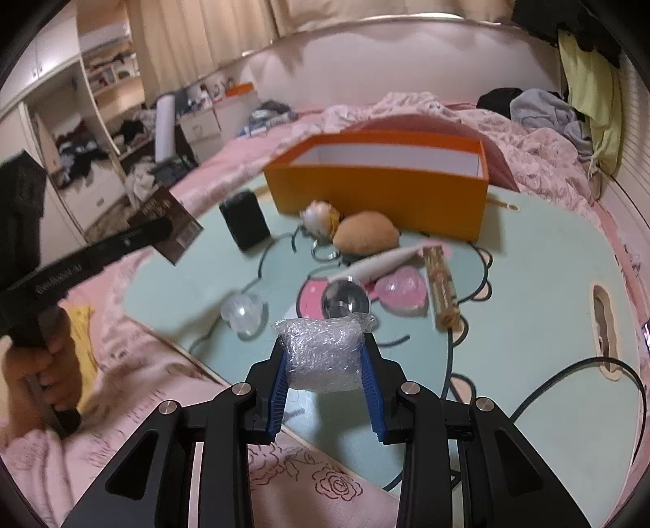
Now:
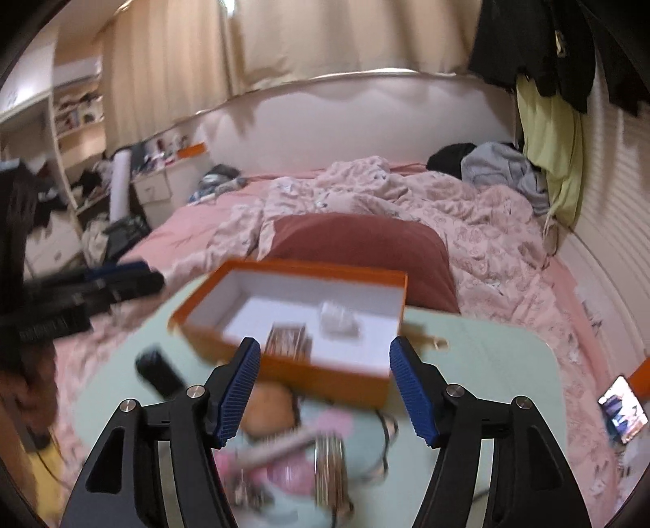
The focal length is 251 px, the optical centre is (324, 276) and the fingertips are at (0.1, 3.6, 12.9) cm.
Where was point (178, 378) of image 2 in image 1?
[265, 225]
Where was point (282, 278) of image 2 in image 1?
[364, 147]
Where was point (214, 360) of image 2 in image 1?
[305, 206]
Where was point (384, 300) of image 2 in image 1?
[462, 161]
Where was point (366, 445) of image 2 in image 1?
[467, 268]
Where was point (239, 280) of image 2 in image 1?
[321, 153]
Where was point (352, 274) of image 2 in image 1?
[433, 138]
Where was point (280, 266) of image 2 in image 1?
[361, 136]
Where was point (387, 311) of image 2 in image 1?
[467, 169]
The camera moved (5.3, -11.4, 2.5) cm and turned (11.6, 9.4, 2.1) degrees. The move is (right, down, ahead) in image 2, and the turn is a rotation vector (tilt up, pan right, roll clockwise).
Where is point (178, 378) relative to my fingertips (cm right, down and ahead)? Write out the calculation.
Match in image 1: (265, 225)
Lens distortion: too large to triangulate
Estimated depth ≈ 22.6 cm
Right of the camera ≈ -16.1 cm
Down from the camera ≈ 11.3 cm
Offset = (right, down, depth) - fingertips = (-16.1, 11.3, 22.6) - (0.1, 3.6, 12.9) = (-16.2, 7.7, 9.7) cm
Between the fingers? no
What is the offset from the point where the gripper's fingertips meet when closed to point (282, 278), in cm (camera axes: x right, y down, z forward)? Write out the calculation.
Match in image 1: (364, 147)
Lens distortion: too large to triangulate
Estimated depth ≈ 31.4 cm
Right of the camera = (x - centre x) * depth / focal length = (282 - 324) * 31.4 / 251 = -5.3 cm
Down from the camera = (y - centre y) * depth / focal length = (278 - 276) * 31.4 / 251 = 0.3 cm
Offset = (right, down, depth) - fingertips = (-5.3, 0.3, 31.4) - (0.1, 3.6, 12.9) = (-5.4, -3.3, 18.5) cm
Between the fingers? no
